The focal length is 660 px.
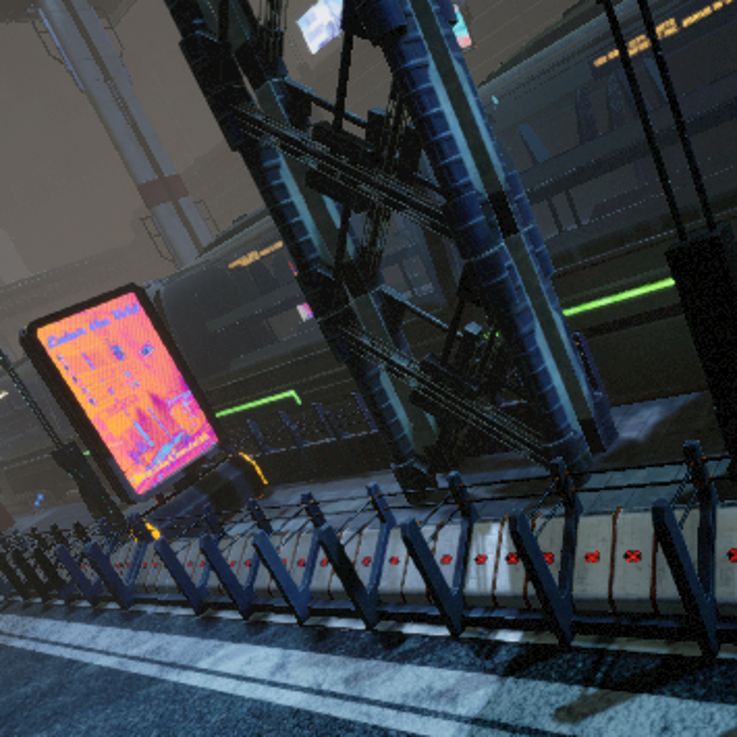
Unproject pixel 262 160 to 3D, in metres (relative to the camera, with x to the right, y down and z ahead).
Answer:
(-1.29, -2.58, 8.85)

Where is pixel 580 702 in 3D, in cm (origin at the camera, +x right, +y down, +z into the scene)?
(160, 253, 468)

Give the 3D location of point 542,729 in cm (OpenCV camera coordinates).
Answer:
(130, 269, 461)

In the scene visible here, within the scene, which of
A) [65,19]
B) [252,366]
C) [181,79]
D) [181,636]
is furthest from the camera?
[181,79]

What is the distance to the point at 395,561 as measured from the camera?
280 inches

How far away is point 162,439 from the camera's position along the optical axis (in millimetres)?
18725

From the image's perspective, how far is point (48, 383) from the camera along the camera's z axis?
12179 mm

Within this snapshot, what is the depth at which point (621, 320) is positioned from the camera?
30.5 ft

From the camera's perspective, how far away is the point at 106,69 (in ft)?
103

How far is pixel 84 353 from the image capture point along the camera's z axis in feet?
64.4

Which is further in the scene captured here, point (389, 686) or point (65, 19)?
point (65, 19)

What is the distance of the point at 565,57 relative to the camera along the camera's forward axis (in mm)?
31792

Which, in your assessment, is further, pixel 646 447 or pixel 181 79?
pixel 181 79

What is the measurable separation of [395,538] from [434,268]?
5116mm

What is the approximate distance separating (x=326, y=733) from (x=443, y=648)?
51.0 inches

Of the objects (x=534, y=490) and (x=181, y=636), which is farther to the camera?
(x=181, y=636)

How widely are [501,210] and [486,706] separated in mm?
5365

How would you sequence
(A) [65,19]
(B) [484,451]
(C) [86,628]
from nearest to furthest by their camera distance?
(B) [484,451] → (C) [86,628] → (A) [65,19]

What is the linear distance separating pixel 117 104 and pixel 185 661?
29.9 meters

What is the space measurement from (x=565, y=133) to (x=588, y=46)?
148 inches

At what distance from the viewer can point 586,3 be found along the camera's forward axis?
918cm

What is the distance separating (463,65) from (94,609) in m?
10.7

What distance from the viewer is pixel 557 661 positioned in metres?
5.21
